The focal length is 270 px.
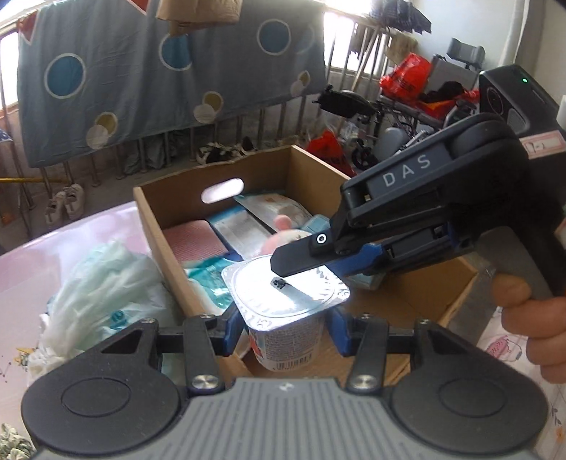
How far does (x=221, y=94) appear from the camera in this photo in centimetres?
130.6

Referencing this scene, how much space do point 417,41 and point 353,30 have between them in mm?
648

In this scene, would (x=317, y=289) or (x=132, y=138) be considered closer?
(x=317, y=289)

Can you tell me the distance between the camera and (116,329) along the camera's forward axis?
0.20 metres

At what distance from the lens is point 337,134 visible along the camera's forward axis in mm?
1682

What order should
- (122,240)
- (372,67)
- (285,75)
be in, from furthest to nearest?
(372,67) → (285,75) → (122,240)

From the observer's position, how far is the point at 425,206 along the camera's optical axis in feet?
0.31

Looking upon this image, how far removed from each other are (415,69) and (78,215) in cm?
190.8

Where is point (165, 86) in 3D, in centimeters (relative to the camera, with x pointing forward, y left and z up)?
(111.2, 58.8, 72.1)

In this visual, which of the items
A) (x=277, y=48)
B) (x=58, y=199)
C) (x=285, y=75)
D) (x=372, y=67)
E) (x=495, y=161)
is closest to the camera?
(x=495, y=161)

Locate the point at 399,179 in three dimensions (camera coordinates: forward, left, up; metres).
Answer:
(0.093, -0.044, 0.019)

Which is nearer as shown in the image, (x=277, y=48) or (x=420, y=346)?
(x=420, y=346)

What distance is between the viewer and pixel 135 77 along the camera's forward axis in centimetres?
99.6

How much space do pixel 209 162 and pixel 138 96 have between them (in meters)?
0.55

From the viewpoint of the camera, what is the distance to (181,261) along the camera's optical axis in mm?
353

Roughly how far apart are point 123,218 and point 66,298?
280mm

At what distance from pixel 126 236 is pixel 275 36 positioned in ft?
4.50

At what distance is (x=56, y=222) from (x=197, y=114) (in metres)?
0.92

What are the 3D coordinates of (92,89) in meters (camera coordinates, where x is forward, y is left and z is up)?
(0.896, 0.899, 0.673)

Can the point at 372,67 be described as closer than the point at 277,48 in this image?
No

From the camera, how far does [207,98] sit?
4.179ft

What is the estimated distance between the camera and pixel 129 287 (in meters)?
0.24

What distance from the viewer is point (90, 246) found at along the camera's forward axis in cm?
38.7
